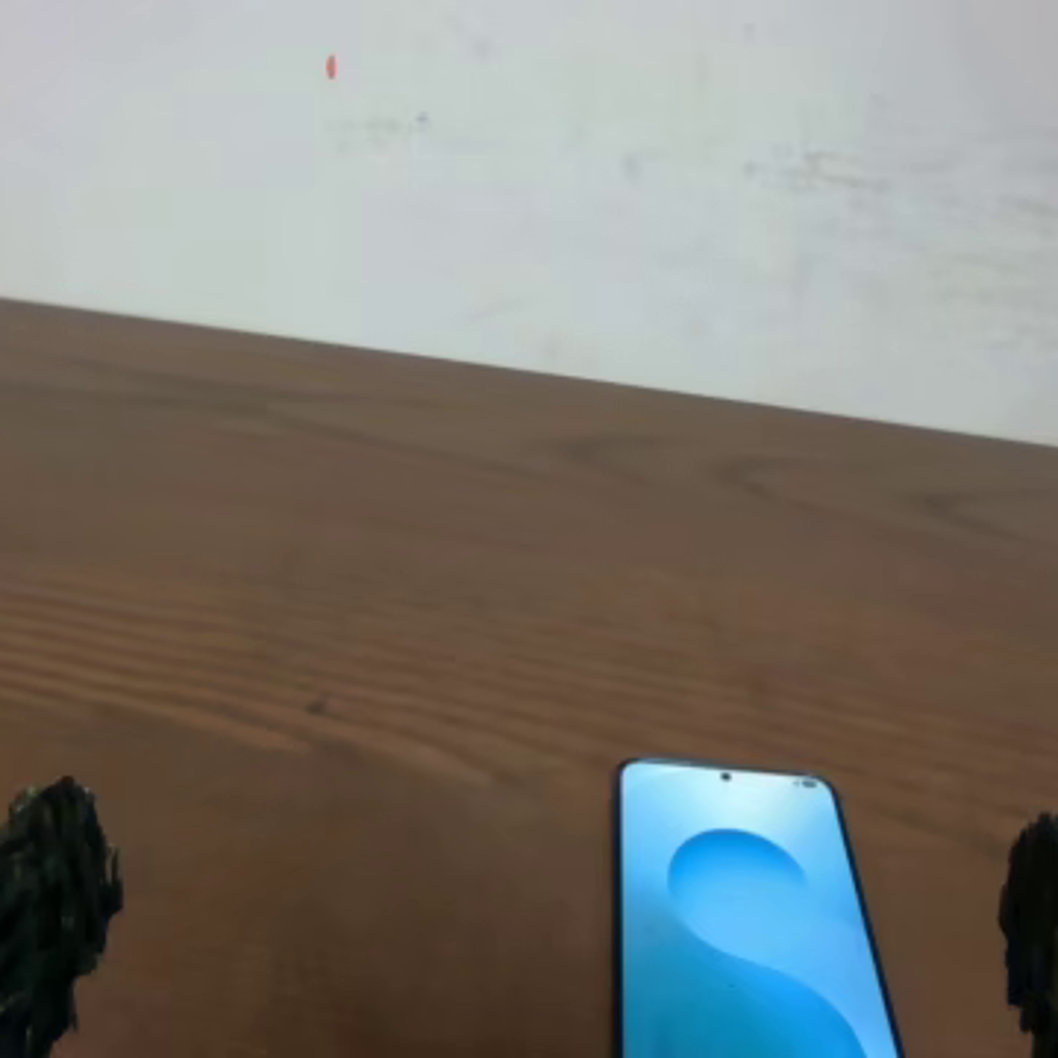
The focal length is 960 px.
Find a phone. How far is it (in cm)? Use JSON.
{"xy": [747, 971], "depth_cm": 26.0}
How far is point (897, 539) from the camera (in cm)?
48.4
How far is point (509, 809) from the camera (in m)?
0.31
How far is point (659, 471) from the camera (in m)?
0.52
